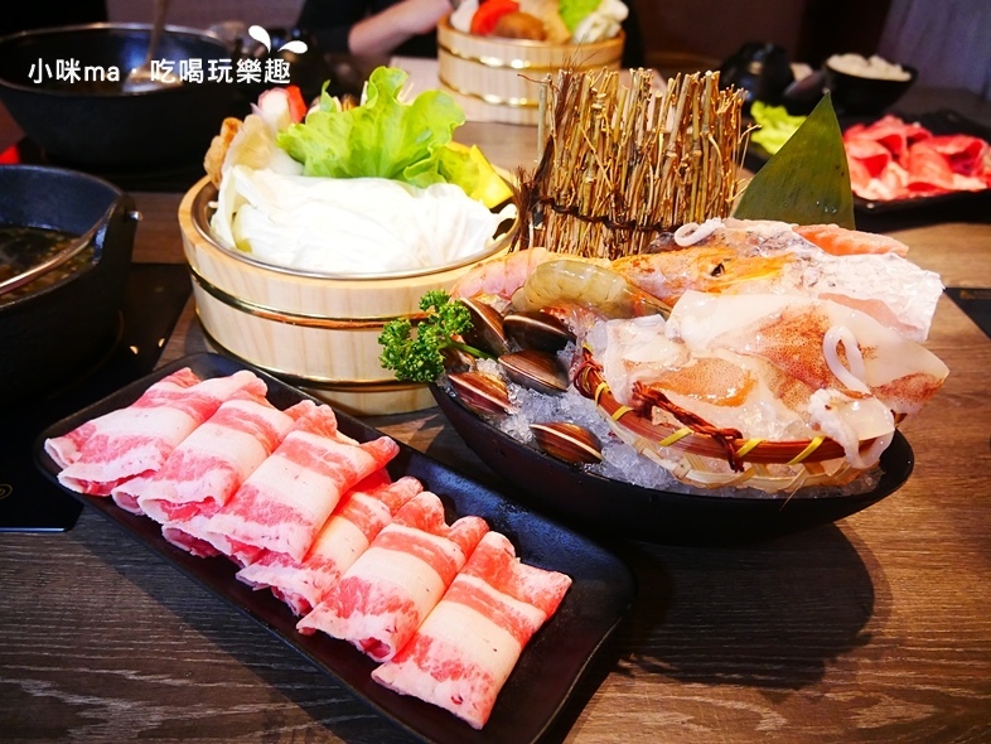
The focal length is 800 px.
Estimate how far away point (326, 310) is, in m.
0.548
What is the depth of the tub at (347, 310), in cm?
59.7
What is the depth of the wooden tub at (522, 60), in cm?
107.2
